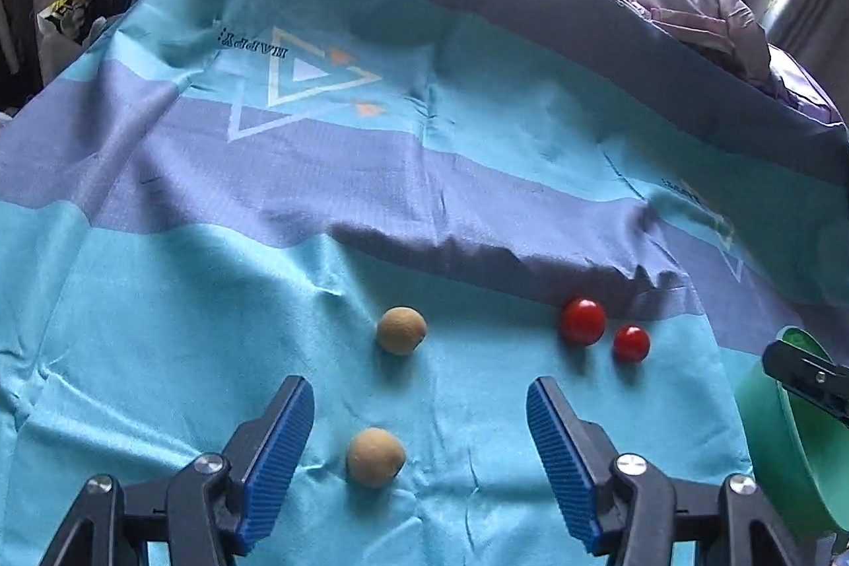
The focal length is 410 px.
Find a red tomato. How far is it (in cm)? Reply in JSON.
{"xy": [583, 321], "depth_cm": 25.3}
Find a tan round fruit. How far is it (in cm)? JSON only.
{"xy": [374, 453], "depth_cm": 16.3}
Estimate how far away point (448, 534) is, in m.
0.17
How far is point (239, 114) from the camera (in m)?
0.30
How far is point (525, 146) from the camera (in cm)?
40.8
